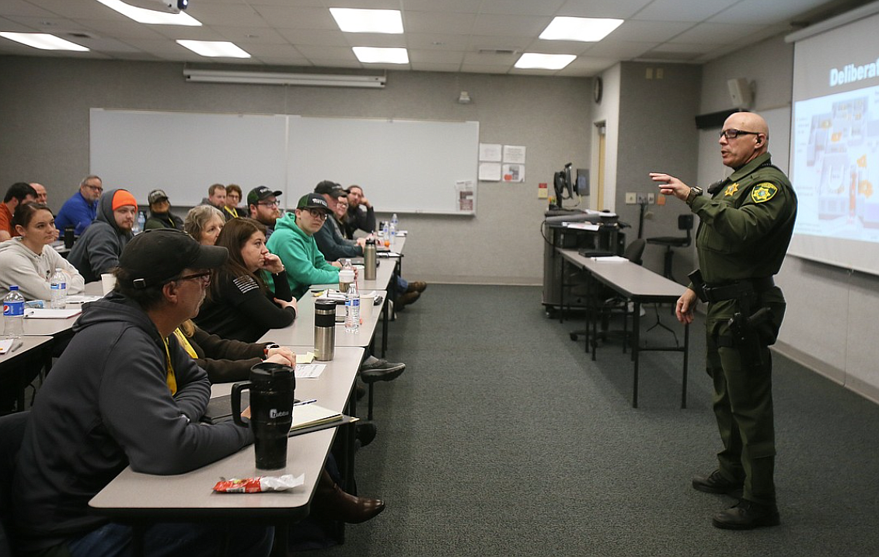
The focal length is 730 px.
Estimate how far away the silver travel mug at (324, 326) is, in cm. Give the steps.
Endpoints: (325, 298), (324, 361)
True span ~ 23.6 cm
Span in the image = sqrt((325 - 324)**2 + (361 - 298)**2) = 63 px
Depth = focal length * true span / span in the image = 730 * 23.6 / 63 = 273.5 cm
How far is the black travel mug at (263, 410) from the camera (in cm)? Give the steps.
Endpoints: (265, 361), (256, 469)
True span ~ 24.7 cm
Span in the image = sqrt((265 - 256)**2 + (469 - 361)**2) = 108 px
Depth = focal length * true span / span in the image = 730 * 24.7 / 108 = 167.0 cm
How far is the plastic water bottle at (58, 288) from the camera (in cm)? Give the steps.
Endpoints: (58, 268), (58, 308)
True span ~ 21.5 cm
Span in the image = 308 - 268 = 40 px
Depth = focal length * true span / span in the image = 730 * 21.5 / 40 = 392.4 cm
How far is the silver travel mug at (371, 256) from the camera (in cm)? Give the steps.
Endpoints: (369, 237), (371, 280)
True span ~ 30.1 cm
Span in the image = sqrt((371 - 369)**2 + (280 - 237)**2) = 43 px
Depth = focal length * true span / span in the image = 730 * 30.1 / 43 = 511.0 cm
